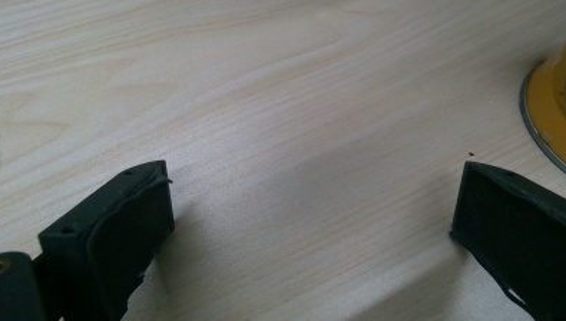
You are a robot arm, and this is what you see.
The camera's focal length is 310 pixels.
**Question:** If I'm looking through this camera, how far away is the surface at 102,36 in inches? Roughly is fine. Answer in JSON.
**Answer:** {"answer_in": 6}

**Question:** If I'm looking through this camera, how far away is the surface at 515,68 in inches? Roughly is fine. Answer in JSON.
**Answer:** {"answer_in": 5}

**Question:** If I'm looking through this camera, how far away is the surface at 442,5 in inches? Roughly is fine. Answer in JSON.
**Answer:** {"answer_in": 6}

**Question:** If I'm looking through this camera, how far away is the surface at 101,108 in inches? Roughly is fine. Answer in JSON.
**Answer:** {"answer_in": 5}

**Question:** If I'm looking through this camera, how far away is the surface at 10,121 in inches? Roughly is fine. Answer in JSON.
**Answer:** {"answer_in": 5}

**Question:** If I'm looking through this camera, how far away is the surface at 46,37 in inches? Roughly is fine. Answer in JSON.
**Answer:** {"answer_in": 6}

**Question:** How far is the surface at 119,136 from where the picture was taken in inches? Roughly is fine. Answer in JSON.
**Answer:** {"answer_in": 5}

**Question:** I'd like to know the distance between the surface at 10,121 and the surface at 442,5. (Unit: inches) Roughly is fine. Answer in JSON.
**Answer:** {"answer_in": 8}

